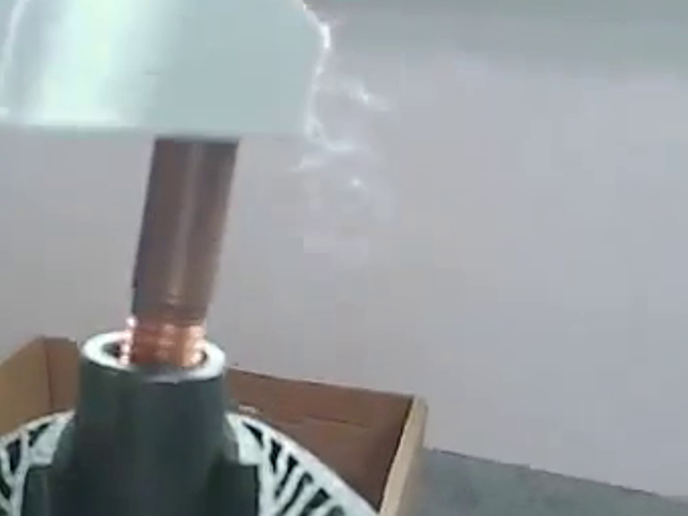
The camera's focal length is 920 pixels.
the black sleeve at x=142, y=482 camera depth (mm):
108
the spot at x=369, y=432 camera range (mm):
400
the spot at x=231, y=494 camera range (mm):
112
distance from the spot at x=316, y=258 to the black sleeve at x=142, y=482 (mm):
367
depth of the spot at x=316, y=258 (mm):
474
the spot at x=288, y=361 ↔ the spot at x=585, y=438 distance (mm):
152
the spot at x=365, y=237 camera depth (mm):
465
